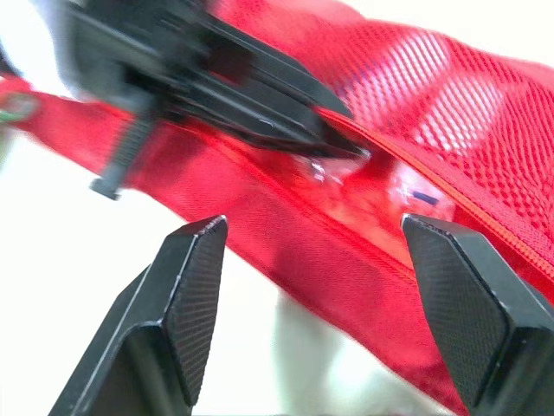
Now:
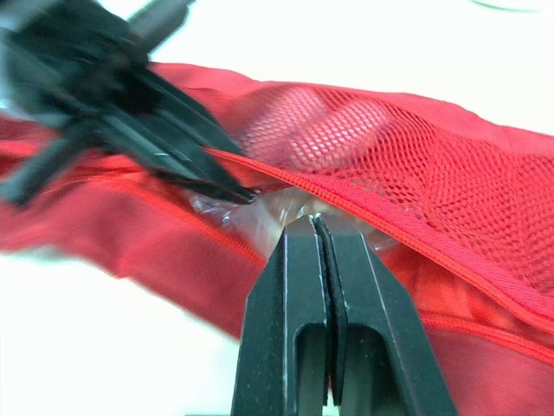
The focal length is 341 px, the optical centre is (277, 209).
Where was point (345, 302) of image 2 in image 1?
on the gripper
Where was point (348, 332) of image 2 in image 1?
on the gripper
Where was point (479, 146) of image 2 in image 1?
out of view
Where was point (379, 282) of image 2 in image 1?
on the gripper
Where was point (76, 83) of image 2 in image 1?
moved
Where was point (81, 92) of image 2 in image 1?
moved
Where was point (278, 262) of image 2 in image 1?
on the gripper
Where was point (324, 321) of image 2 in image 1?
on the gripper
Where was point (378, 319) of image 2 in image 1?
on the gripper
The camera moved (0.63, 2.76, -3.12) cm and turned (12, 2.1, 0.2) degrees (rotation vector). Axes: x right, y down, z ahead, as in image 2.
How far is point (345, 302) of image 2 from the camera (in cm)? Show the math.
Match in image 1: it moves with the camera, so can't triangulate
Depth by eye ≈ 6.0 cm
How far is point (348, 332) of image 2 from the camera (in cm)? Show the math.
Match in image 1: it moves with the camera, so can't triangulate
Depth by eye ≈ 5.8 cm
